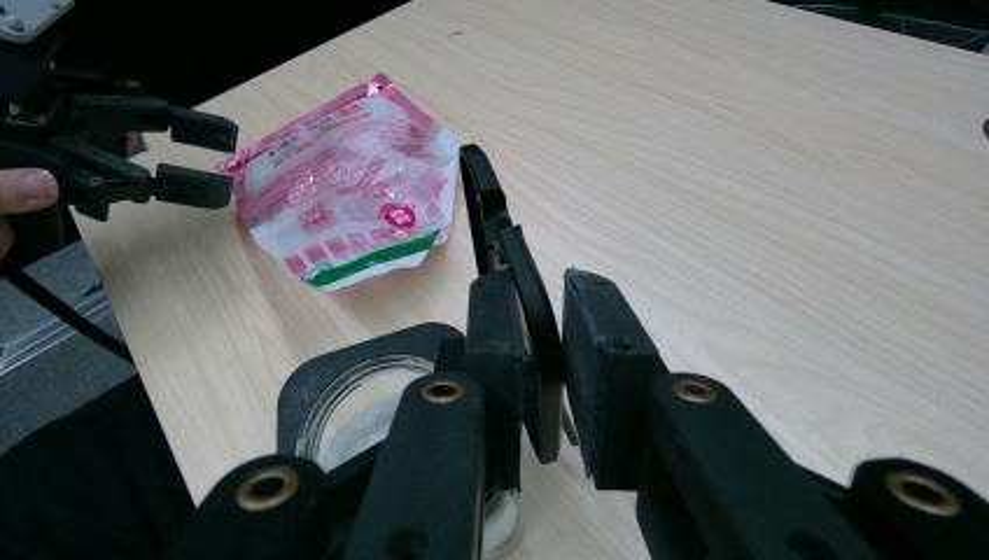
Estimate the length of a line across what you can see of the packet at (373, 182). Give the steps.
Physical size ~ 15.4 cm
Edge pixels: (260, 247), (453, 137)
Apparent size = sqrt((453 - 260)**2 + (247 - 137)**2) = 222 px
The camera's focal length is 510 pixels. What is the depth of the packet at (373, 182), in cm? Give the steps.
Depth = focal length * physical size / apparent size = 510 * 15.4 / 222 = 35.4 cm
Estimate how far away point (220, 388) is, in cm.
28.8
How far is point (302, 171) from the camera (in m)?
0.362
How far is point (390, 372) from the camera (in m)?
0.189
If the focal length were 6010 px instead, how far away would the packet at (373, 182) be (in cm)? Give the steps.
Depth = focal length * physical size / apparent size = 6010 * 15.4 / 222 = 416.9 cm
